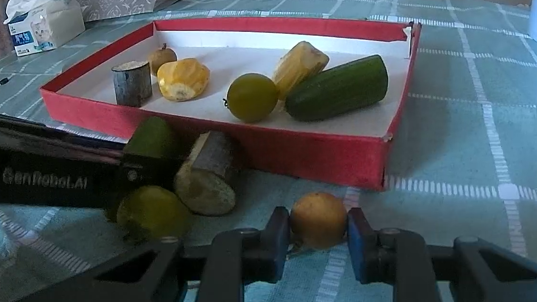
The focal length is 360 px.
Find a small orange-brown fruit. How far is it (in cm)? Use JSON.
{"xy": [319, 220], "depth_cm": 13.6}
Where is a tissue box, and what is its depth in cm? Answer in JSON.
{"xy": [45, 27], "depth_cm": 44.9}
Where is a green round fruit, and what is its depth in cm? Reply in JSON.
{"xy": [153, 213], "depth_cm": 15.3}
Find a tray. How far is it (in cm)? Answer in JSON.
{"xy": [319, 165], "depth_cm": 19.1}
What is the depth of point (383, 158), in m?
0.179
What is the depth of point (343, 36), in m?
0.341
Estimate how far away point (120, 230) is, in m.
0.170
